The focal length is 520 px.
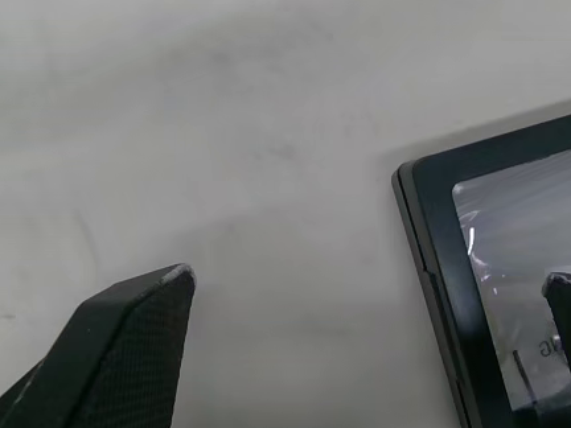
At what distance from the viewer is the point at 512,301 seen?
10.7 centimetres

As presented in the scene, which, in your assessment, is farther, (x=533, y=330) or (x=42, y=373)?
(x=533, y=330)

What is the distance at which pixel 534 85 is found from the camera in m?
0.11

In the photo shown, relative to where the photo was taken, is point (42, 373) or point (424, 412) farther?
point (424, 412)

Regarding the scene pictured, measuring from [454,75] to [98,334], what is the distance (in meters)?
0.09

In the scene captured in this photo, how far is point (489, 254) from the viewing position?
4.25 inches

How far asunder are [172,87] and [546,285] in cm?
8.7

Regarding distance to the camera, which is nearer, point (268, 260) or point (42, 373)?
point (42, 373)

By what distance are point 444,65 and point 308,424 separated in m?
0.09

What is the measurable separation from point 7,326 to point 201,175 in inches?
2.07

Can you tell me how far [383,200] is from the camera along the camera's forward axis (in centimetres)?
11.4

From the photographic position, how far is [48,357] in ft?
0.22

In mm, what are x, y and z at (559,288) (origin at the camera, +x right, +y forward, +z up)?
(50, 89, -14)

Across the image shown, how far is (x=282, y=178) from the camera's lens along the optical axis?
4.50 inches

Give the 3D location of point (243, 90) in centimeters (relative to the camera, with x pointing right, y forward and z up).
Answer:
(-0.9, 11.5, 2.7)

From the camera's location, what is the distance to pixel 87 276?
0.373 ft

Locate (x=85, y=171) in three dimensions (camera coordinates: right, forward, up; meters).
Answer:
(-0.042, 0.115, 0.009)

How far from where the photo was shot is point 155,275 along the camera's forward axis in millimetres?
92

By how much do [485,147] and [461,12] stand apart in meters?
0.04

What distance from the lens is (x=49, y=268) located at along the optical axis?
4.49 inches
